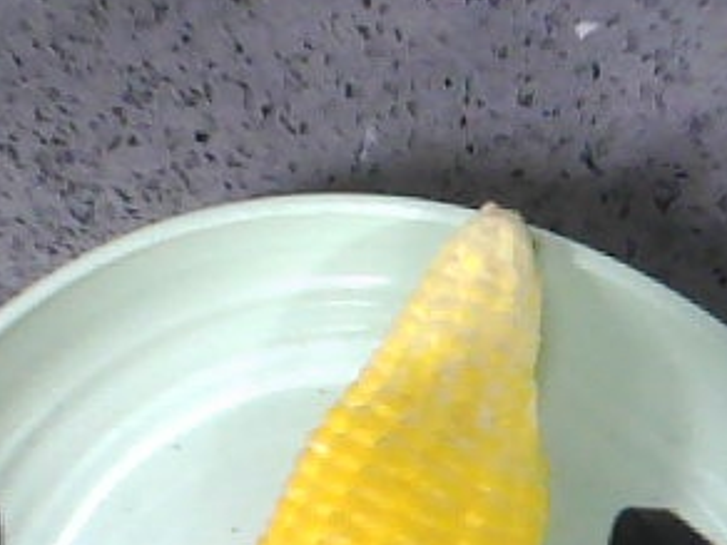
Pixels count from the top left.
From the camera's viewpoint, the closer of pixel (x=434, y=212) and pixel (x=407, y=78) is pixel (x=434, y=212).
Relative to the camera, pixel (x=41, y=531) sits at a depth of 21 centimeters.
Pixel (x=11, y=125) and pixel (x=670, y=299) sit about 13 centimeters from each other.
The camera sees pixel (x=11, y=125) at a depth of 23 centimeters.
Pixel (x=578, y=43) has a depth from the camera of 21 centimeters.
